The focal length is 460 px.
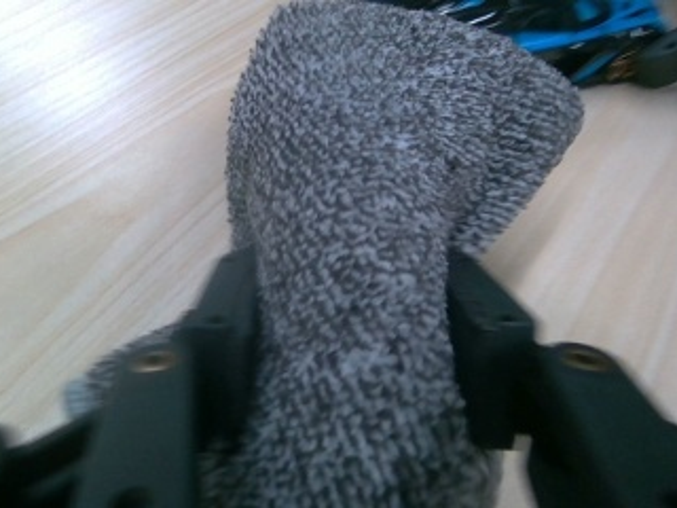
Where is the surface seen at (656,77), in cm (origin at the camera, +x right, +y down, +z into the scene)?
(13.4, -7.5, 20.6)

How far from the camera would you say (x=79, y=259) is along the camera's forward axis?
0.14m

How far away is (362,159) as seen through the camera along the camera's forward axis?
0.295ft

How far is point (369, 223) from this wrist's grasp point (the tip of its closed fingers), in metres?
0.04

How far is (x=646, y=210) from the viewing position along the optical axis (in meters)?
0.18

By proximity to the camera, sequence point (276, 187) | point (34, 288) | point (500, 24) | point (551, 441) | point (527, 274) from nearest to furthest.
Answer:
point (551, 441) < point (276, 187) < point (34, 288) < point (527, 274) < point (500, 24)

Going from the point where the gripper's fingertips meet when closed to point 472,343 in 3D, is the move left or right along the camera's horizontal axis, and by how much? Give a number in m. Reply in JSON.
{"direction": "right", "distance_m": 0.022}

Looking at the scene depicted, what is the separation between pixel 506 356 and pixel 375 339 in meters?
0.02

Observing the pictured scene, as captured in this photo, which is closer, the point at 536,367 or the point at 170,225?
the point at 536,367

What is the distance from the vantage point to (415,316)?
0.07 meters

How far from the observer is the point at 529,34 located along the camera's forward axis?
187mm

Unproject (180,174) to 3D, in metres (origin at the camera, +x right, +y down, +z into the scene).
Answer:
(-0.057, -0.029, 0.162)

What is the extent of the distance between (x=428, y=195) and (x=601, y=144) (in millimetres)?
144

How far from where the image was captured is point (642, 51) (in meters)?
0.20

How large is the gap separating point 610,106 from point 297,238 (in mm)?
188

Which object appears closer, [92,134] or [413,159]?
[413,159]

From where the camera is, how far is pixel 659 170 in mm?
193

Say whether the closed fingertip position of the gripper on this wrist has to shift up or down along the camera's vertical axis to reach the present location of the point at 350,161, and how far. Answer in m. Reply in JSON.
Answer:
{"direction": "up", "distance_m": 0.025}

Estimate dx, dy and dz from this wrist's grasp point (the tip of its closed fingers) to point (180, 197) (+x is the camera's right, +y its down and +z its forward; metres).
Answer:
(-0.055, -0.027, 0.044)

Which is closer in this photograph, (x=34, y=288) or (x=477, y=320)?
(x=477, y=320)

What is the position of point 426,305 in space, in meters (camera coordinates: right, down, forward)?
(0.014, 0.009, 0.077)

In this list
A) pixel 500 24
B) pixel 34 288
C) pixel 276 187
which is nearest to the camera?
pixel 276 187

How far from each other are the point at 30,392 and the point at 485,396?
0.12m

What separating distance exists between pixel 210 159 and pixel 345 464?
0.430ft

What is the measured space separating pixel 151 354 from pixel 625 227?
6.77 inches

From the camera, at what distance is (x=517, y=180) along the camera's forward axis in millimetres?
112

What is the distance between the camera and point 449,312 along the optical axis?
8.3cm
